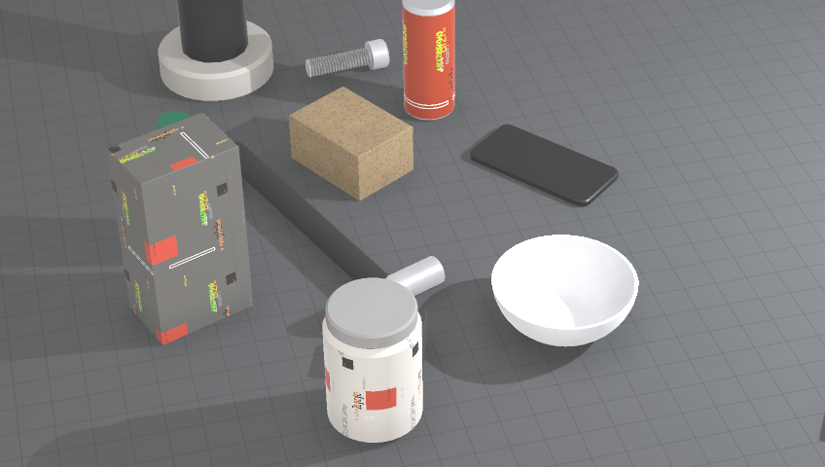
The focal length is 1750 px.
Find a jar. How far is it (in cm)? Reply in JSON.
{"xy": [373, 360], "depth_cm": 138.8}
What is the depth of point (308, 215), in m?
1.654
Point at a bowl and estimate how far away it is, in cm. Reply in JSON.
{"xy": [564, 289], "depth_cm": 159.4}
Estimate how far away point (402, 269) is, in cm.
163.0
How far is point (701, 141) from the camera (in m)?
1.783
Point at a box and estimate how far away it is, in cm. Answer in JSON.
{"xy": [351, 143], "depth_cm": 169.5}
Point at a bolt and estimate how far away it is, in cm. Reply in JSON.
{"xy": [351, 59], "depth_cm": 187.4}
